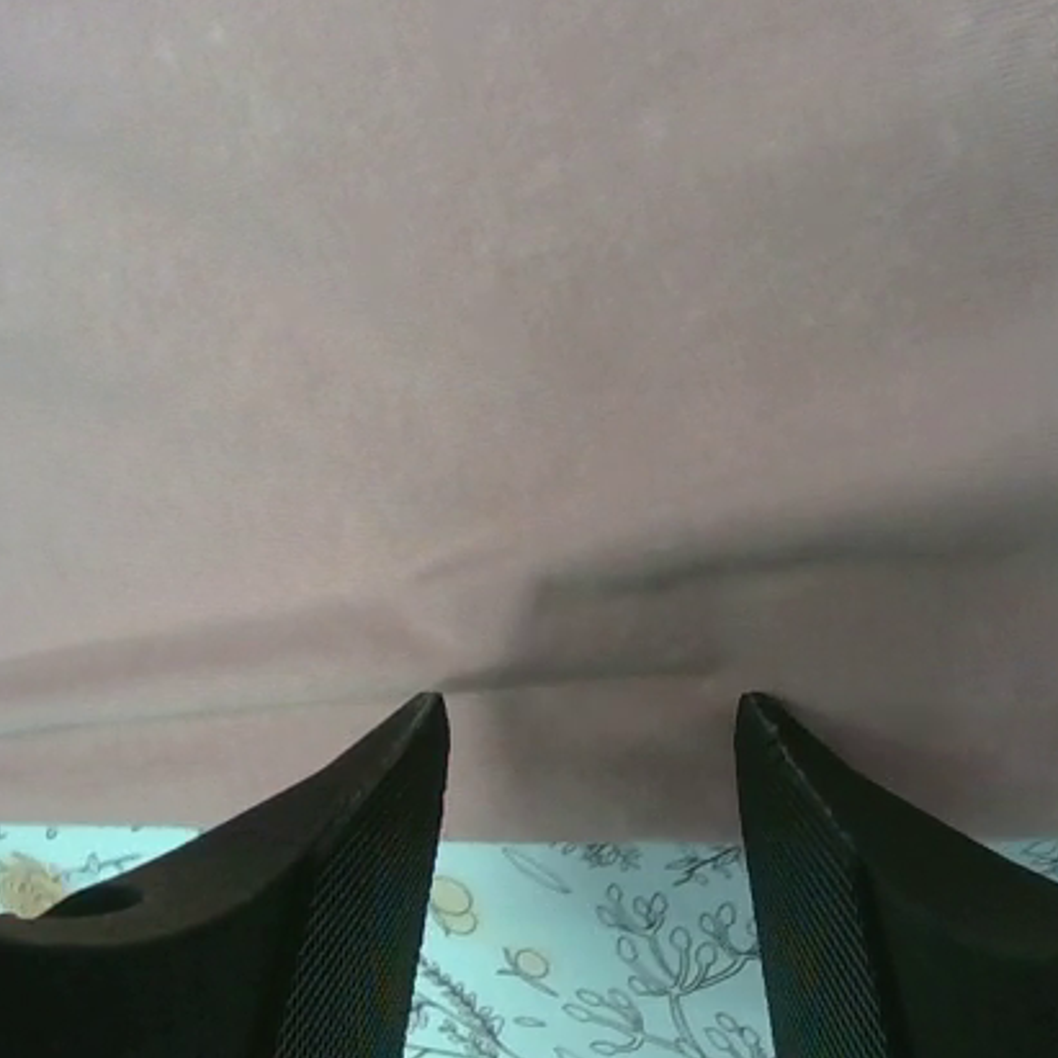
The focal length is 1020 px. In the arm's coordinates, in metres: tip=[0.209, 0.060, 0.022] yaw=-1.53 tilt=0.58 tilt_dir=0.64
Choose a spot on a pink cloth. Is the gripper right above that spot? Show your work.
Pink cloth: pixel (593, 348)
Spot straight below the gripper: (615, 680)
Offset right in the image ~ -0.003 m
Offset up in the image ~ 0.051 m
Image right, in the arm's axes = (cos(yaw), sin(yaw)) = (cos(-1.53), sin(-1.53)) = (0.041, -0.999)
Image up, in the arm's axes = (-sin(yaw), cos(yaw)) = (0.999, 0.041)
Move = offset right * image right + offset up * image up = -0.003 * (0.041, -0.999) + 0.051 * (0.999, 0.041) = (0.051, 0.005) m
Goal = tip + move = (0.209, 0.060) + (0.051, 0.005) = (0.260, 0.065) m
Distance to move = sqrt(0.051**2 + 0.005**2) = 0.051 m
Lined up (within 0.02 m)? 0.051 >= 0.02, so no
